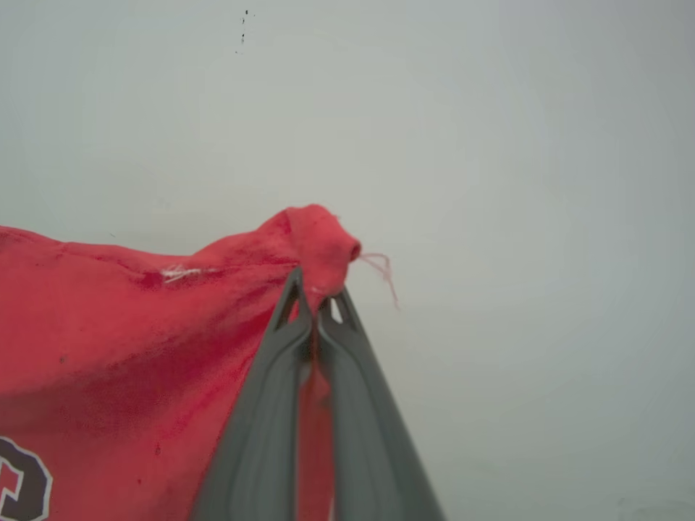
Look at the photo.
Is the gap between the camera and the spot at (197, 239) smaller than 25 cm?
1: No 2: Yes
1: No
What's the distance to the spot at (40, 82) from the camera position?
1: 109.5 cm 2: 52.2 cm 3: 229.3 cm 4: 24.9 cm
2: 52.2 cm
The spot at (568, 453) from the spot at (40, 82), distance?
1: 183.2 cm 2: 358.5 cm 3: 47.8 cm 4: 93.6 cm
4: 93.6 cm
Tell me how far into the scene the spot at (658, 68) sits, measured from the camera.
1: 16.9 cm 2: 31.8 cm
2: 31.8 cm
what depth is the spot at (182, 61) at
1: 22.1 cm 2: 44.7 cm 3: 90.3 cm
2: 44.7 cm
